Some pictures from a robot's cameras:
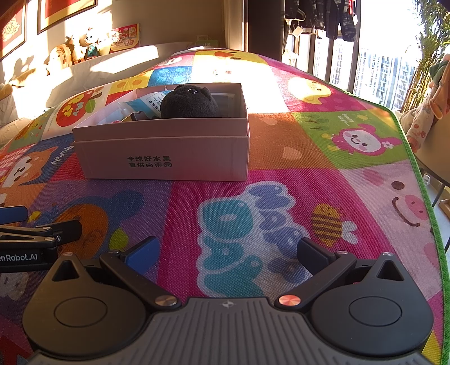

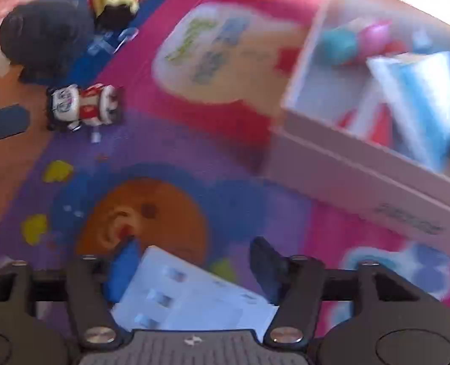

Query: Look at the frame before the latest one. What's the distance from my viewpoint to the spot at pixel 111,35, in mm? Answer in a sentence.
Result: It's 1124 mm away.
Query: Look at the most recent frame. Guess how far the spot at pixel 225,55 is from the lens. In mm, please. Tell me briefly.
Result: Approximately 270 mm.
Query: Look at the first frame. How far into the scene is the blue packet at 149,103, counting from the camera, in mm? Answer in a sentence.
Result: It's about 247 mm away.
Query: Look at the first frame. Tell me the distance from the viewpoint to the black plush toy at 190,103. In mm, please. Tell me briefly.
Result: 210 mm, roughly.
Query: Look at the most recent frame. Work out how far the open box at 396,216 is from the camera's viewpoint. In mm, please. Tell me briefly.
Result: About 183 mm.
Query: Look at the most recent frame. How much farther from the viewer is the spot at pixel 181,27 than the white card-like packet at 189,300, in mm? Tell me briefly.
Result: Just about 122 mm.
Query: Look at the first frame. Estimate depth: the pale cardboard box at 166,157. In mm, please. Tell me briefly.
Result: 202 mm from the camera.
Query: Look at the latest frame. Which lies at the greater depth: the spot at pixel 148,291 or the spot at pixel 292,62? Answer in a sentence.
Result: It would be the spot at pixel 292,62.
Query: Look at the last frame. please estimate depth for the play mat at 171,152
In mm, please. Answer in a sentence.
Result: The camera is 220 mm from the play mat at 171,152.
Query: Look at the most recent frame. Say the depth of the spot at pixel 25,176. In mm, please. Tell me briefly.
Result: Roughly 206 mm.
